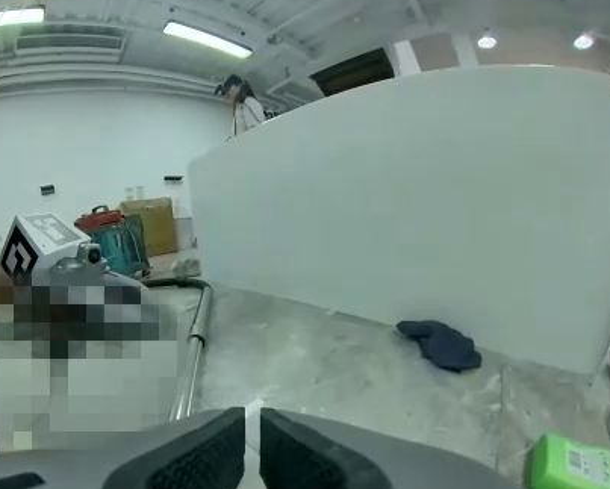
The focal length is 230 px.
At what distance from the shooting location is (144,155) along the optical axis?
278.5cm

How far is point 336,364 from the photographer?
0.395 metres

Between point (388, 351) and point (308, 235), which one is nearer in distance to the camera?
point (388, 351)

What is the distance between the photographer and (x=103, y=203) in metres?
2.331

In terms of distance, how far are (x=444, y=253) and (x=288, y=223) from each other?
1.346ft

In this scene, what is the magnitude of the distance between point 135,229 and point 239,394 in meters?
1.334

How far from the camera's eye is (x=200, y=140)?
3499mm

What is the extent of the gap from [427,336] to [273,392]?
0.342 metres

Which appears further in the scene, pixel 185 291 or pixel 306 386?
pixel 185 291

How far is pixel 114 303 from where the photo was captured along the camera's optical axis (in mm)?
165

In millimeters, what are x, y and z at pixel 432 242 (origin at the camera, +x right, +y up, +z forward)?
(268, 10, 481)

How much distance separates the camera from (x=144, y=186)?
9.156 ft

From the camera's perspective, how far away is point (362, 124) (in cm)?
53.2

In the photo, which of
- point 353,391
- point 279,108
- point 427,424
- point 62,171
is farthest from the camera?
point 279,108

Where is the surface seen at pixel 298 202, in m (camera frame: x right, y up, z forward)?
(-0.015, 0.119, 0.659)

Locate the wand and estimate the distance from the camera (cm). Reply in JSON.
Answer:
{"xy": [188, 361], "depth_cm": 33.2}

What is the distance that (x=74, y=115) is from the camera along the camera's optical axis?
6.495ft

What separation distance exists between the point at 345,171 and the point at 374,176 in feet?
0.235
